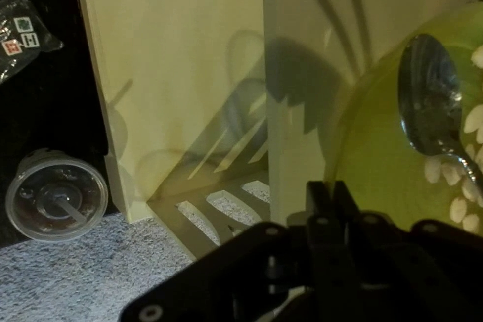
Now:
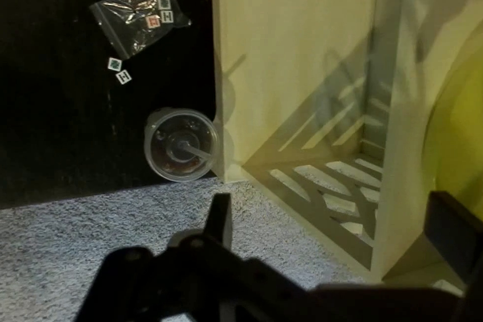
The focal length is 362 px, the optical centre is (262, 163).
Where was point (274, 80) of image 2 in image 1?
[171, 103]
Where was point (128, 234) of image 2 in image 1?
[43, 273]
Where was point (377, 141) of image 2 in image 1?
hidden
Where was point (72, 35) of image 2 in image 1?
out of view
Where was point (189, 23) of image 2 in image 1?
[60, 45]
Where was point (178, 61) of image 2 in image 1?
[55, 90]
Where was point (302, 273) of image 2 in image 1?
hidden
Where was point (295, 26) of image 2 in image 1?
[187, 42]
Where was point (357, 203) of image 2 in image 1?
hidden
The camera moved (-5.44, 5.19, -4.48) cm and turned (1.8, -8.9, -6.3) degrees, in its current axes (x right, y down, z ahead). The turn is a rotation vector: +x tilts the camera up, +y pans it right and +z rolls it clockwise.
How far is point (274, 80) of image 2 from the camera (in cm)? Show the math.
Match in image 1: (171, 103)
Lens distortion: small
Corrected for the turn = (171, 103) rotated by (-1.8, 8.9, 6.3) degrees = (235, 110)
Shift in x = 235 − 274 = -39 px
Pixels from centre = 235 − 262 = -27 px
Depth = (focal length × move right − pixels from centre × move ahead) / shift = (362 × (-5.44) − (-27) × (-4.48)) / (-39) = (-1969.28 − 120.96) / (-39) = -2090.24 / (-39) = 53.6 cm
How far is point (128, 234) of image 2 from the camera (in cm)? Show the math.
Match in image 1: (43, 273)
Lens distortion: small
Corrected for the turn = (43, 273) rotated by (-1.8, 8.9, 6.3) degrees = (102, 256)
Shift in x = 102 − 128 = -26 px
Pixels from centre = 102 − 262 = -160 px
Depth = (focal length × move right − pixels from centre × move ahead) / shift = (362 × (-5.44) − (-160) × (-4.48)) / (-26) = (-1969.28 − 716.8) / (-26) = -2686.08 / (-26) = 103.3 cm
